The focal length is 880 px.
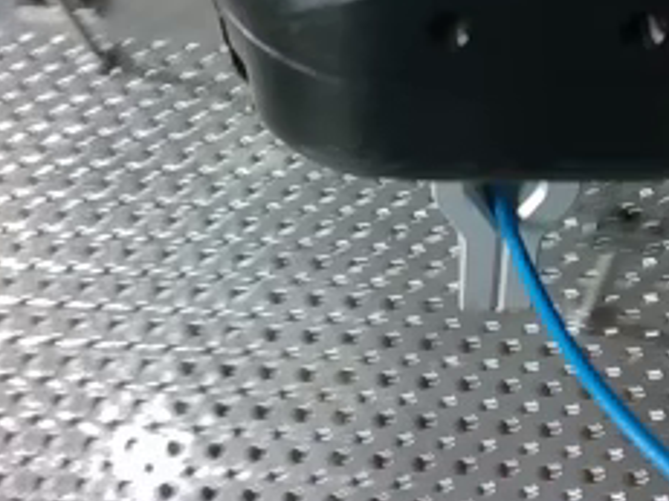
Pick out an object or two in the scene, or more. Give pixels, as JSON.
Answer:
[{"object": "blue cable", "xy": [618, 415]}]

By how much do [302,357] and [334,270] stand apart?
49mm

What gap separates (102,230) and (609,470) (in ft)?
0.95

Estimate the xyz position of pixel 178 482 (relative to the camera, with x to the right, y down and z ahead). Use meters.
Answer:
(-0.074, 0.111, 0.435)

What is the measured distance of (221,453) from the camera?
43.8 cm

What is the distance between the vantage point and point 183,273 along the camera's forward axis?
1.560 ft

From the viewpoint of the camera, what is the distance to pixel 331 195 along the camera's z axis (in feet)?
1.58

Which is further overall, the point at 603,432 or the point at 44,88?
the point at 44,88

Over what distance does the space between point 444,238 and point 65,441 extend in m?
0.21

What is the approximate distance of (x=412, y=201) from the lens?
0.47m

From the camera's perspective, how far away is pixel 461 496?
41.3 cm

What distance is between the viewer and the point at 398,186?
1.573ft

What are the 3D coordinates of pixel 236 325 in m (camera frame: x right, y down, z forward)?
(-0.050, 0.039, 0.461)

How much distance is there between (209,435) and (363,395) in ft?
0.25

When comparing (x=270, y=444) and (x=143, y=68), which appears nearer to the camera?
(x=270, y=444)

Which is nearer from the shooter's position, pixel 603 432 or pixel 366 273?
pixel 603 432

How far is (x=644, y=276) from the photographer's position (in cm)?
43.9

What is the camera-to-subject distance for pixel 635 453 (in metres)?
0.41
